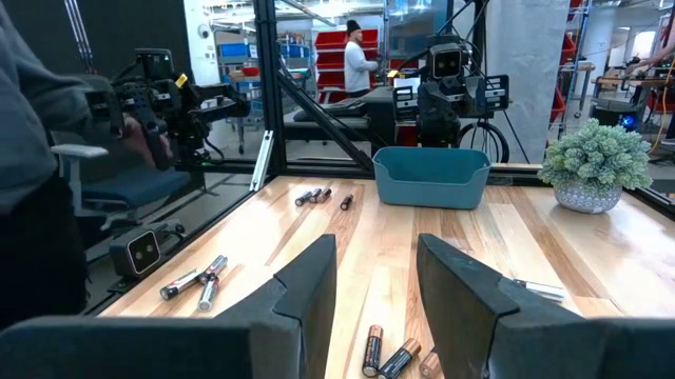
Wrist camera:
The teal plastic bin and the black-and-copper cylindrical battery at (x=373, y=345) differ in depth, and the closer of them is the black-and-copper cylindrical battery.
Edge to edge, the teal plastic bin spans 18.5 centimeters.
